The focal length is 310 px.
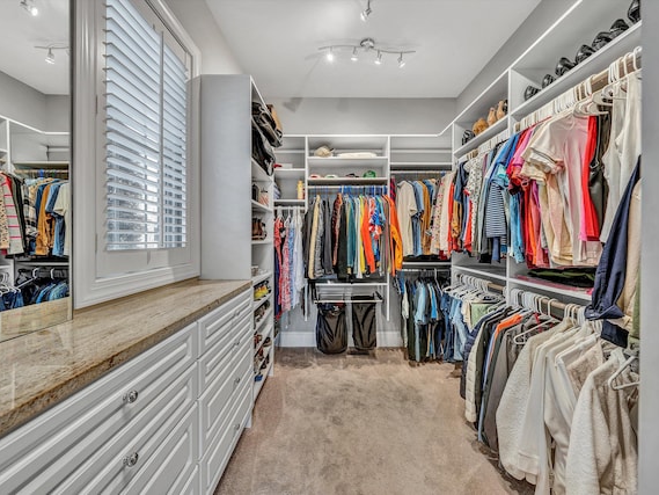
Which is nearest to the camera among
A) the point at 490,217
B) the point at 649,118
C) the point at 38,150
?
the point at 649,118

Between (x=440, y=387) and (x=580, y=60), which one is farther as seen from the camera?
(x=440, y=387)

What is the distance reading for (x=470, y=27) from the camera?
227 centimetres

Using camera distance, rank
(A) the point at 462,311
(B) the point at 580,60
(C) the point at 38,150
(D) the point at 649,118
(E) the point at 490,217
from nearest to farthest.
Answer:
1. (D) the point at 649,118
2. (C) the point at 38,150
3. (B) the point at 580,60
4. (E) the point at 490,217
5. (A) the point at 462,311

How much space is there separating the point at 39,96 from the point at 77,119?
141mm

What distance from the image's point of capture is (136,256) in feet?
4.87

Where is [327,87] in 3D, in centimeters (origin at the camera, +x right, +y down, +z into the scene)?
(-2, -162, 313)

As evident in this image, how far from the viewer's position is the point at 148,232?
5.06 feet

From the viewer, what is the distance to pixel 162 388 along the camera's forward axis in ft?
3.06

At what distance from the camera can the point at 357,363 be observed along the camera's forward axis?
114 inches

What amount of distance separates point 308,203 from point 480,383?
2194 mm

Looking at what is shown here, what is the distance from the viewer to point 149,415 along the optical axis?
860 millimetres

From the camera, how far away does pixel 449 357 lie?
2.66 metres

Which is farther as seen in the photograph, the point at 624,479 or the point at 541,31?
the point at 541,31

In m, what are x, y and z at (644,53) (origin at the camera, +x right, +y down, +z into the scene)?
(0.54, -0.33, 0.52)

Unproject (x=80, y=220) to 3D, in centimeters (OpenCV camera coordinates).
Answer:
(-94, -10, 117)

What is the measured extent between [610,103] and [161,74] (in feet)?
6.90

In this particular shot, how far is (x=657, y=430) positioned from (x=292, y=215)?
9.13 feet

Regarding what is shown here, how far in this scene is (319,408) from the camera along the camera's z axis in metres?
2.14

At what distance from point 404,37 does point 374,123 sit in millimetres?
1022

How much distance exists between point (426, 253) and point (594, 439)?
1.99 metres

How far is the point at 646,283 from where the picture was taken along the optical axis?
0.52 m

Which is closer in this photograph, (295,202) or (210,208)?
(210,208)
